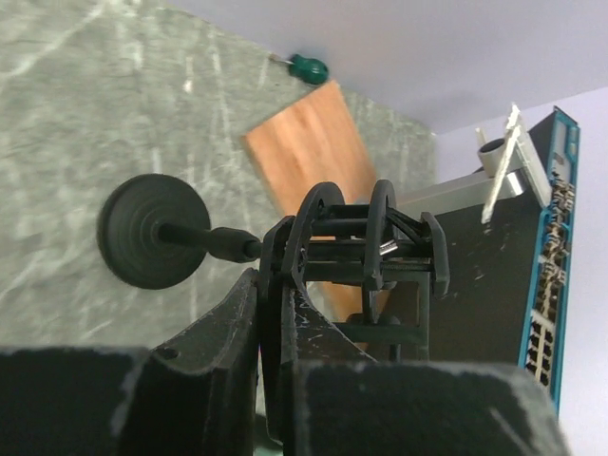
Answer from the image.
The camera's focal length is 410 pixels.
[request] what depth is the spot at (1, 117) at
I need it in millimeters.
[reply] 316 millimeters
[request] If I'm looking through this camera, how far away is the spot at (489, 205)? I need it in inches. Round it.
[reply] 18 inches
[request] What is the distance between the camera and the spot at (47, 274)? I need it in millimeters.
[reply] 327 millimeters
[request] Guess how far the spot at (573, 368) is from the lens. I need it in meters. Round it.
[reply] 0.72 meters
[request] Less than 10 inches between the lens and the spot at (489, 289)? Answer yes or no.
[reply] No
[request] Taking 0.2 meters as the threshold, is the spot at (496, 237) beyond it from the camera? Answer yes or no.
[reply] Yes
